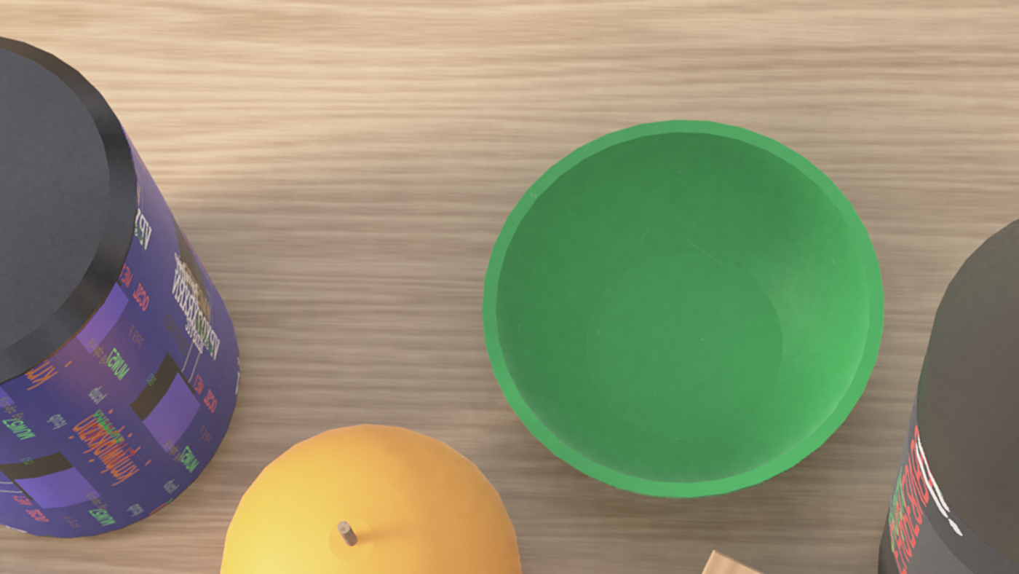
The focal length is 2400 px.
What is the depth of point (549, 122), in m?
0.561
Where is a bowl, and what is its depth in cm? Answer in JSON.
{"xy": [683, 309], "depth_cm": 53.8}
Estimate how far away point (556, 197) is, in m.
0.527
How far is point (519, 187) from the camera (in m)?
0.556
